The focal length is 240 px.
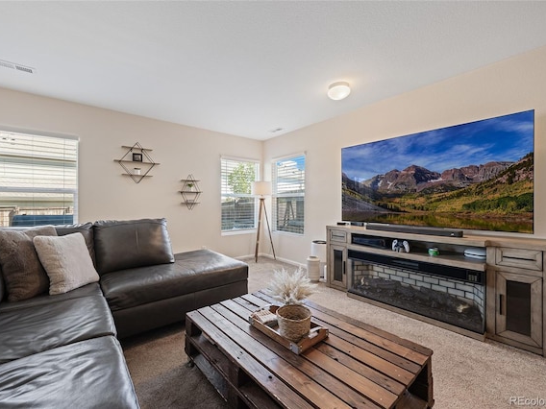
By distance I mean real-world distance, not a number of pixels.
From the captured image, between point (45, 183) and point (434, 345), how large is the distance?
452 centimetres

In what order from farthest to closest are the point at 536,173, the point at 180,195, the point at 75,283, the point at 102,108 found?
1. the point at 180,195
2. the point at 102,108
3. the point at 536,173
4. the point at 75,283

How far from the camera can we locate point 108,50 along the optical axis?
2.05 meters

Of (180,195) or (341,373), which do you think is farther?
(180,195)

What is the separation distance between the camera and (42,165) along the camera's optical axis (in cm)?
290

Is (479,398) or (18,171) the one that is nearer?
(479,398)

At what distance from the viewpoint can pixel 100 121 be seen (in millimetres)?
3235

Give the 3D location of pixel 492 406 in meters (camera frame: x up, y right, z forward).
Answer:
(-1.16, 1.26, 1.42)

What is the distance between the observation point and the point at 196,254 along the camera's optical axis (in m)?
2.90

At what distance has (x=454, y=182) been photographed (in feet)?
8.20

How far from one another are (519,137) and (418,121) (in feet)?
3.07

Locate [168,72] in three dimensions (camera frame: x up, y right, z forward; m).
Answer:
(1.37, -1.09, 2.43)

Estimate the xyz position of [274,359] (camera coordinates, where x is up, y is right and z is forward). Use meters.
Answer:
(-0.76, 0.00, 1.17)

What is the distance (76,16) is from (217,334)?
243cm

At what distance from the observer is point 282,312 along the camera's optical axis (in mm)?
1375

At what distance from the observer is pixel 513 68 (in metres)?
2.29

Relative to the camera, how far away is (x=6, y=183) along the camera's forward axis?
2677 mm

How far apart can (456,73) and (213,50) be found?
2452 mm

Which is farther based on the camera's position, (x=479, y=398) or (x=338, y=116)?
(x=338, y=116)

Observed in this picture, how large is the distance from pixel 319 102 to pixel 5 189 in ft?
13.0

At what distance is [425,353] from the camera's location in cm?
122

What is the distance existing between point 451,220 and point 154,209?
3.89m

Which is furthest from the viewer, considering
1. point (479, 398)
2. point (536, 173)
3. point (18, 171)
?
point (18, 171)
